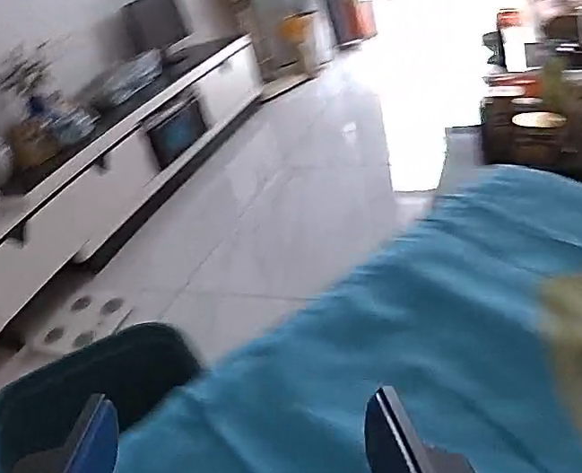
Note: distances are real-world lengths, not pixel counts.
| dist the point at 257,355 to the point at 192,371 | 11 cm |
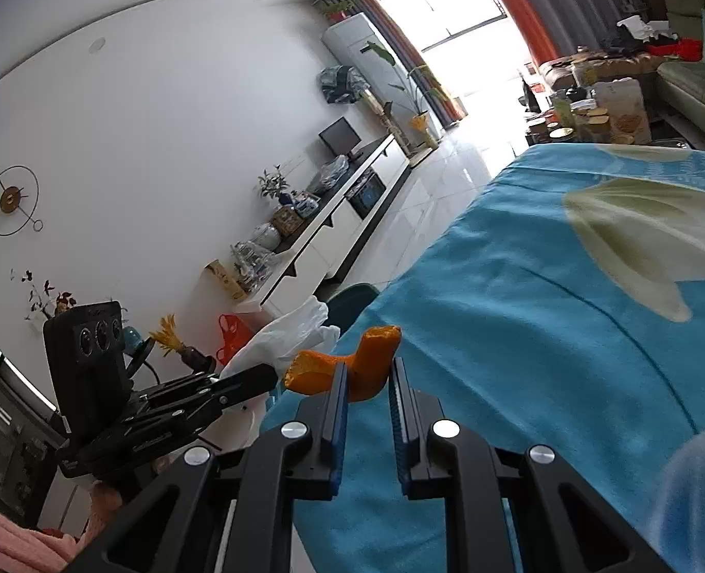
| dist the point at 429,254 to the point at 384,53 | 320 cm |
